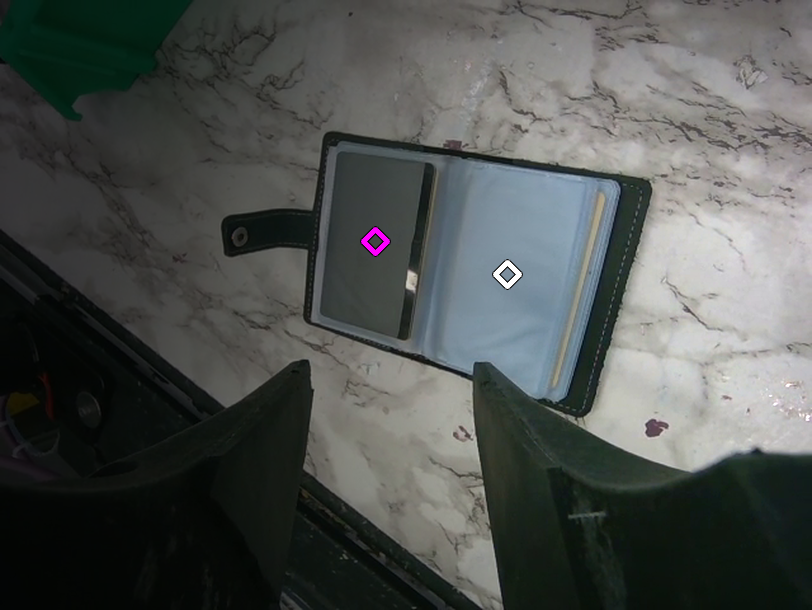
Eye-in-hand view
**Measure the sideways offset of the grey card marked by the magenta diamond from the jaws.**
left by 11 millimetres

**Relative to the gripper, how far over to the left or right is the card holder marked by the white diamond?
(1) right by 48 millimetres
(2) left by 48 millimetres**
1

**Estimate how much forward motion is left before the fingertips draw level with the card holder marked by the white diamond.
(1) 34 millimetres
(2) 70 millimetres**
2

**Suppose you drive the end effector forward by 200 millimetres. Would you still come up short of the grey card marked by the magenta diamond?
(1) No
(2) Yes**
1

